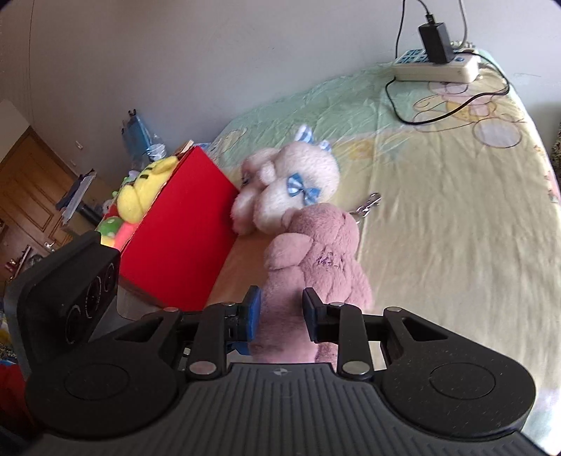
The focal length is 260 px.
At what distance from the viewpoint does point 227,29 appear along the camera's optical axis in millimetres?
544

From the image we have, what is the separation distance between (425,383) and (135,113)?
1262 millimetres

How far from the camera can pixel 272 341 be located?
12.6 cm

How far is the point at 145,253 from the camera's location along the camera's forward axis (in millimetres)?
263

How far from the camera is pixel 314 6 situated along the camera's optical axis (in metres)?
0.429

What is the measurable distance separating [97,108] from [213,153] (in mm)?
955

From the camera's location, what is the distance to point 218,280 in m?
0.338

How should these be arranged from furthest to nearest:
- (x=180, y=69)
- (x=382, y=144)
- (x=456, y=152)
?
(x=180, y=69), (x=382, y=144), (x=456, y=152)

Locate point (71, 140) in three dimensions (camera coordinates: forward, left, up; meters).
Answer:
(1.460, 1.636, 0.675)

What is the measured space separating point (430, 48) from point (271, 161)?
0.326m

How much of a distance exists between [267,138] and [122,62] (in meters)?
0.759

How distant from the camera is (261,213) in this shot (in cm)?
27.4

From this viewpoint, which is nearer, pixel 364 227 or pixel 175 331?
pixel 175 331

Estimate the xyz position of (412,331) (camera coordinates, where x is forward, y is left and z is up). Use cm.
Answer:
(7.7, -4.5, -3.6)

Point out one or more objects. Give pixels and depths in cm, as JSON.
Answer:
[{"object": "blue bow", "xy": [291, 189], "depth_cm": 27.9}, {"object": "white power strip", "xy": [435, 67], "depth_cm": 31.6}, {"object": "yellow plush", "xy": [144, 186], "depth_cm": 28.6}, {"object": "red box", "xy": [179, 232], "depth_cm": 30.0}, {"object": "dusty-pink plush bear", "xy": [316, 256], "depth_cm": 15.3}]

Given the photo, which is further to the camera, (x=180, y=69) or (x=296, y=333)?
(x=180, y=69)

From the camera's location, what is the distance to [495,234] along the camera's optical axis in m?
0.168

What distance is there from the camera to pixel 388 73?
0.446 m
